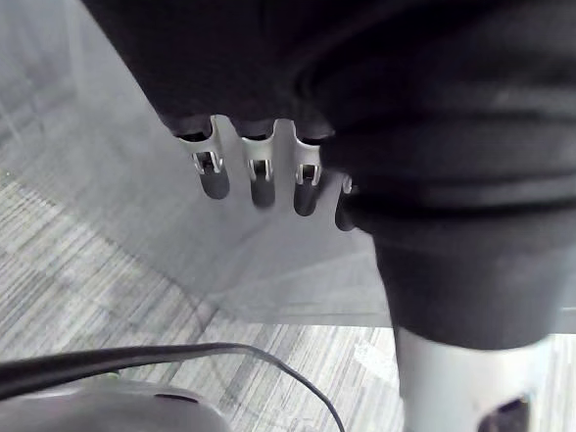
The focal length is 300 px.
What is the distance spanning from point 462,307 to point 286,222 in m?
0.180

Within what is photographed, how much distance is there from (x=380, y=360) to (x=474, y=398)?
823 mm

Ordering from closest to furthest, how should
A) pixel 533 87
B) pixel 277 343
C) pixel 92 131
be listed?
pixel 533 87
pixel 92 131
pixel 277 343

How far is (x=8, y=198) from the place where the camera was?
0.529 metres

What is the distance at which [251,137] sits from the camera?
0.114 metres

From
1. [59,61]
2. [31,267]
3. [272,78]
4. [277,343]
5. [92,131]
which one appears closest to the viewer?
[272,78]

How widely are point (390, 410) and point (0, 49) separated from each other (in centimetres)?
96.6

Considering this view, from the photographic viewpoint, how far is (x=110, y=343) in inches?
20.83

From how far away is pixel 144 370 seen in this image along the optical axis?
539 millimetres

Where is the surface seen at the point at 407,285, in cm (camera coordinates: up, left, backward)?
(-1.5, -2.6, -6.3)

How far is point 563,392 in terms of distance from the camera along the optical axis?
1144 millimetres

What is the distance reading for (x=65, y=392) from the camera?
17.0 centimetres

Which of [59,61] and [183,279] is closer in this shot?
[59,61]

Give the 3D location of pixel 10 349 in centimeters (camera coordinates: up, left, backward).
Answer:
(-21.1, 43.8, -47.2)

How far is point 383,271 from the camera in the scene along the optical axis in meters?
0.068

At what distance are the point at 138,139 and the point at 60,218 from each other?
1.332 ft

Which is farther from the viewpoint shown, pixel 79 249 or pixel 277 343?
pixel 277 343

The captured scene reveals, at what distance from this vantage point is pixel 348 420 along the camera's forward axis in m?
0.692

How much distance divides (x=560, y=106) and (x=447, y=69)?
21 millimetres

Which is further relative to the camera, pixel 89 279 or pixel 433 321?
pixel 89 279

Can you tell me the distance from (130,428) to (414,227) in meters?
0.204

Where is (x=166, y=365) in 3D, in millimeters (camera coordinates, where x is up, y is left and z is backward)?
(-283, 229, -556)

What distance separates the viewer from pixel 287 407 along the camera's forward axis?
2.083 ft
